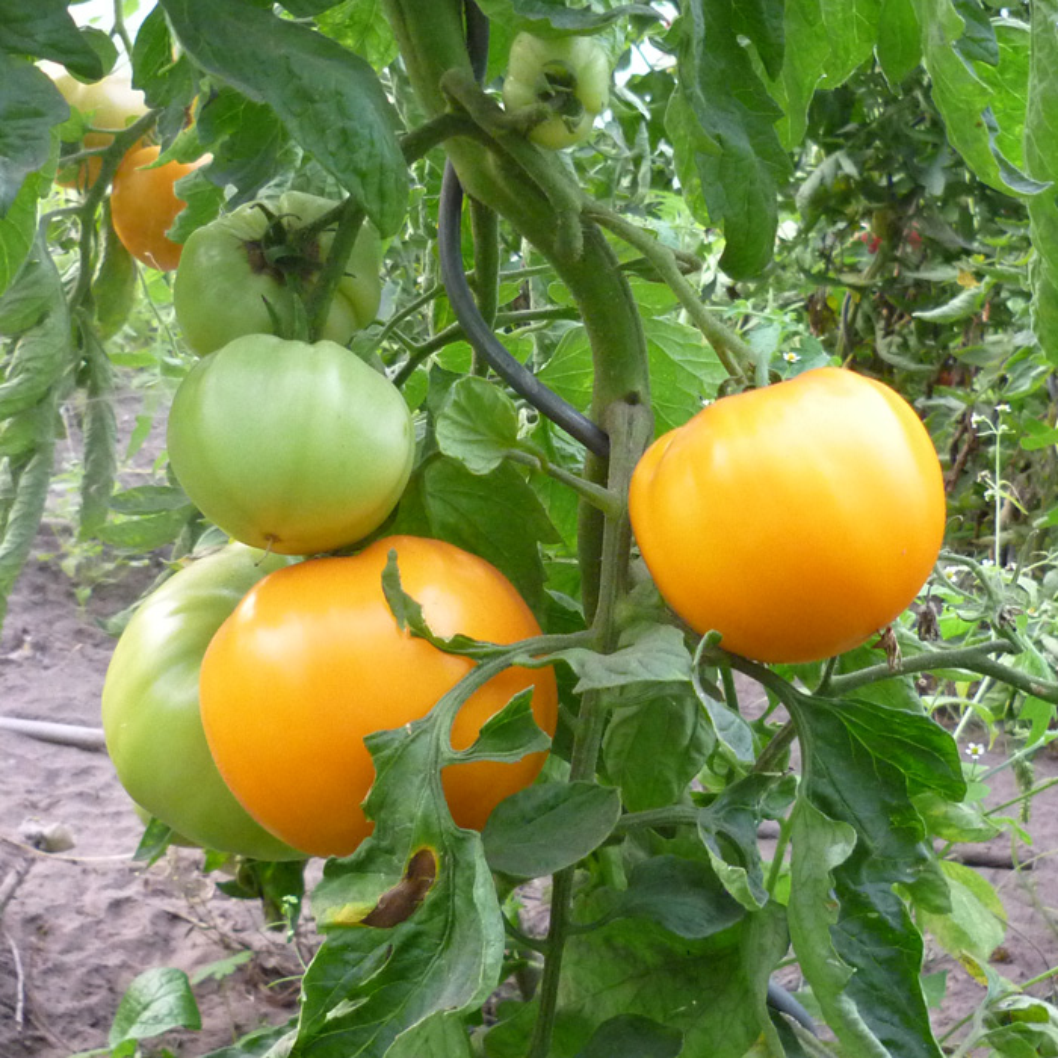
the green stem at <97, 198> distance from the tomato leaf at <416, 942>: 36.4 cm
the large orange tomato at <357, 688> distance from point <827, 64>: 22.5 cm
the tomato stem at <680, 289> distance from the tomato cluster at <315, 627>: 13.4 cm
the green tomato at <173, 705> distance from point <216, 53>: 18.7 cm
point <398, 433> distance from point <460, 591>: 4.6 cm
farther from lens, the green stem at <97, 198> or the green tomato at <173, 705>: the green stem
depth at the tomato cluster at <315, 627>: 42.5 cm
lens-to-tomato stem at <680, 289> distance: 44.1 cm
